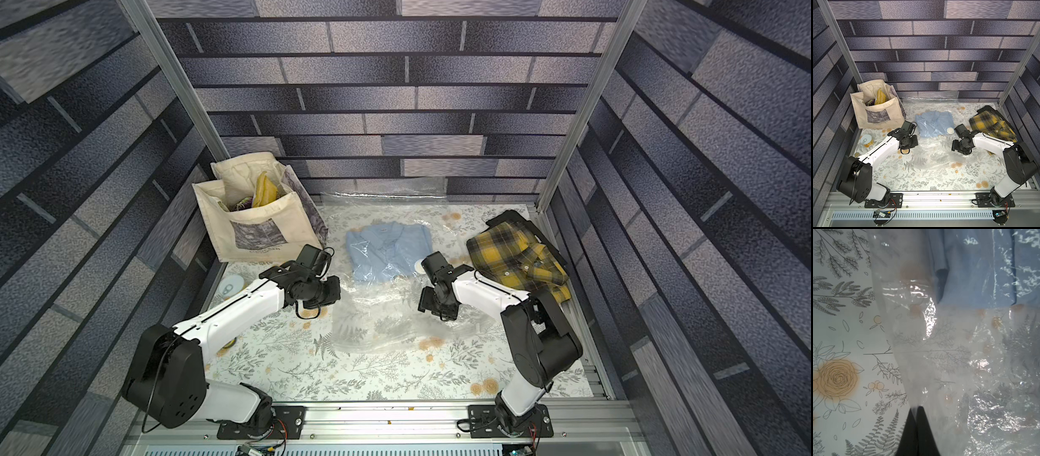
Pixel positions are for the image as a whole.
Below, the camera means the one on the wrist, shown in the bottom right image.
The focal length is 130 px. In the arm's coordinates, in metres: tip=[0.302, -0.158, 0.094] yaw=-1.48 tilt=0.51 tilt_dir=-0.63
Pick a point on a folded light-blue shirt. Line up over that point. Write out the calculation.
Folded light-blue shirt: at (988, 273)
Spot straight below the gripper: (893, 375)
Gap right in the image ~ 0.104 m
Gap up in the image ~ 0.115 m
Image right, in the arm's axes = (cos(yaw), sin(yaw)) = (cos(-1.48), sin(-1.48)) = (0.091, -0.996)
Image up, in the arm's axes = (-sin(yaw), cos(yaw)) = (0.996, 0.091)
Move = gap right * image right + gap up * image up = 0.104 * (0.091, -0.996) + 0.115 * (0.996, 0.091) = (0.124, -0.093) m
New position = tip + move = (0.302, -0.158) + (0.124, -0.093) = (0.426, -0.251) m
Length of the move = sqrt(0.124**2 + (-0.093)**2) = 0.155 m
Lined up before the move (within 0.02 m)? 0.155 >= 0.02, so no
